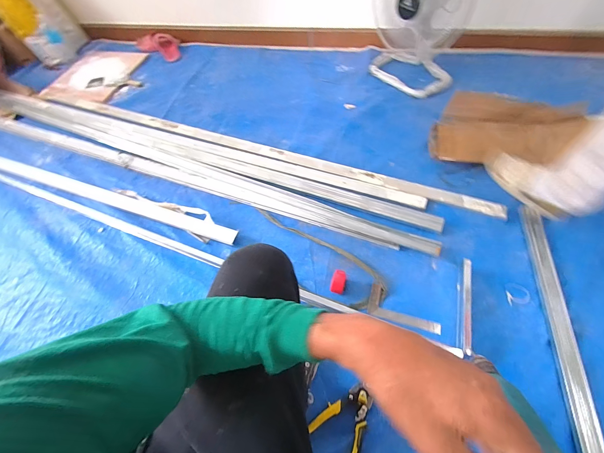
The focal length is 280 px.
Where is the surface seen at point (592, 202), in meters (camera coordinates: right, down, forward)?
(0.796, -0.067, 0.754)

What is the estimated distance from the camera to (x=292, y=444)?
1.100 ft

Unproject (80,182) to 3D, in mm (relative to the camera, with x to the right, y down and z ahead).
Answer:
(-895, -180, 1113)

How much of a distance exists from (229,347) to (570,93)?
1738mm

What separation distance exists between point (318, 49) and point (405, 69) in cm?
51.0

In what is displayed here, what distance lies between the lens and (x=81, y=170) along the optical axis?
3.745ft

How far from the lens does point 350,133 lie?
120.5 cm

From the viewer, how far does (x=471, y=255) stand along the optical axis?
2.778 feet

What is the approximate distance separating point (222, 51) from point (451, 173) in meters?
1.431

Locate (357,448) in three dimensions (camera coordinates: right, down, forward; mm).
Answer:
(126, 501, 621)

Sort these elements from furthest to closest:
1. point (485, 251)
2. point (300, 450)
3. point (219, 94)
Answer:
point (219, 94), point (485, 251), point (300, 450)

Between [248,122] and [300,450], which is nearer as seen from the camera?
[300,450]

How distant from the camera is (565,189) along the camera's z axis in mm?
774

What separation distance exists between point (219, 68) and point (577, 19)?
1.801 m

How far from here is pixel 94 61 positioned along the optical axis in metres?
1.556

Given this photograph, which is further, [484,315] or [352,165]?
[352,165]

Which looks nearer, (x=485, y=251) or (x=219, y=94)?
(x=485, y=251)

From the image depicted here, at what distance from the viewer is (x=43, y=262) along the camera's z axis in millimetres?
939

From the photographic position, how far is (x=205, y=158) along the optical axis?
3.713 feet

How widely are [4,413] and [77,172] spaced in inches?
51.10

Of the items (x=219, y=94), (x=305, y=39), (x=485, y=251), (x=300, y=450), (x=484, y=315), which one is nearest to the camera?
(x=300, y=450)

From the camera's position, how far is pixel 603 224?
83.0cm

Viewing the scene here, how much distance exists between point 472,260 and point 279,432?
757mm
